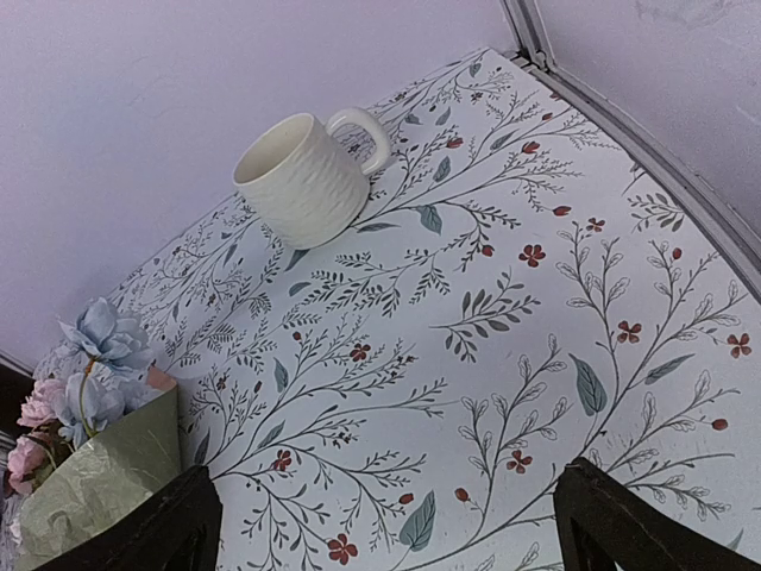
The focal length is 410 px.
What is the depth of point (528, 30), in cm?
39.1
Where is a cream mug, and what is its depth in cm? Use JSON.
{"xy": [307, 189], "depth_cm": 30.8}
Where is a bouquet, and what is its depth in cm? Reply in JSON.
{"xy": [99, 451], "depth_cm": 20.4}
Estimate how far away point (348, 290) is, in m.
0.303
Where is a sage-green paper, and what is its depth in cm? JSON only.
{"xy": [131, 460], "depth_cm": 21.2}
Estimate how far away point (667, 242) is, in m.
0.194
